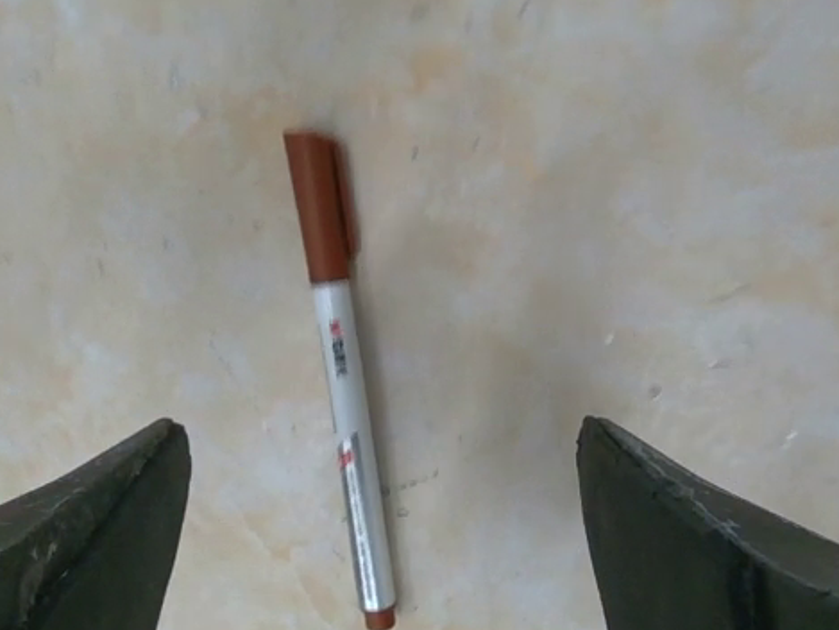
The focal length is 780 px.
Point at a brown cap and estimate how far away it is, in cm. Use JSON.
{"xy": [322, 194], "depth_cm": 20.7}
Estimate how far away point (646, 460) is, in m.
0.121
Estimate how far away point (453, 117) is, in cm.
20.6
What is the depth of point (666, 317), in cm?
20.4
